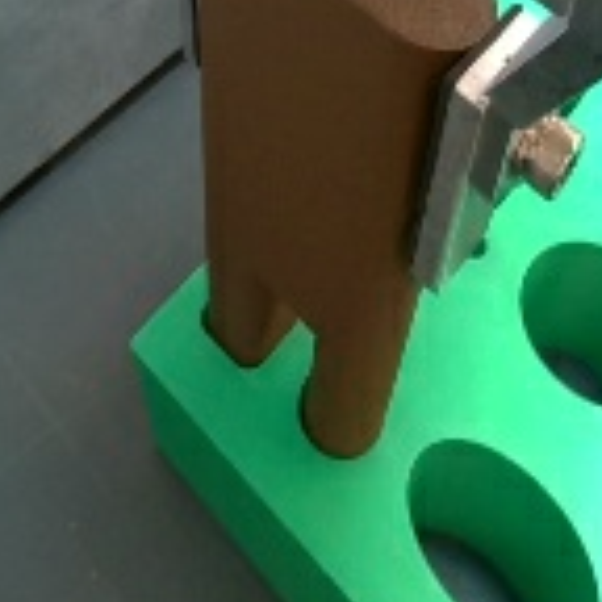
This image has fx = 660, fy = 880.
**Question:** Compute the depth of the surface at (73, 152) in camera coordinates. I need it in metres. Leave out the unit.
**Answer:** 0.330

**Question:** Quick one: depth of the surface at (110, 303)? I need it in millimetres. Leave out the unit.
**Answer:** 285

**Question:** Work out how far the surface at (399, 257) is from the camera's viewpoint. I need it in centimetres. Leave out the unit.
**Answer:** 14.1

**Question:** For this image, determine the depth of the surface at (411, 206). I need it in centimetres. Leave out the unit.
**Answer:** 13.2

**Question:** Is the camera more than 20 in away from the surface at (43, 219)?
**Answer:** No

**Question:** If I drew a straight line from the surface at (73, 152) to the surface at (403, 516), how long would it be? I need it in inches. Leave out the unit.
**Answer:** 9.0

